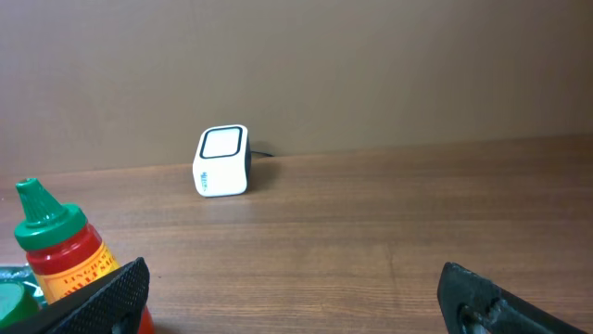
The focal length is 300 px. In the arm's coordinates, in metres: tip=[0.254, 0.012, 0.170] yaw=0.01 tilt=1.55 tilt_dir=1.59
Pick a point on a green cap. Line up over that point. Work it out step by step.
Green cap: pixel (54, 221)
Where the gripper would land: below the image
Error right in the image ≈ -0.170 m
Error up in the image ≈ 0.096 m
Image right, in the arm's axes = (cos(yaw), sin(yaw)) = (cos(0.01), sin(0.01)) = (1.000, 0.010)
Image up, in the arm's axes = (-sin(yaw), cos(yaw)) = (-0.010, 1.000)
Move = error right * image right + error up * image up = -0.170 * (1.000, 0.010) + 0.096 * (-0.010, 1.000) = (-0.171, 0.094) m
New position = tip + move = (0.254, 0.012) + (-0.171, 0.094) = (0.083, 0.106) m
Length of the move = sqrt((-0.171)^2 + 0.094^2) = 0.195 m
Already lined up (within 0.02 m)? 0.195 >= 0.02, so no
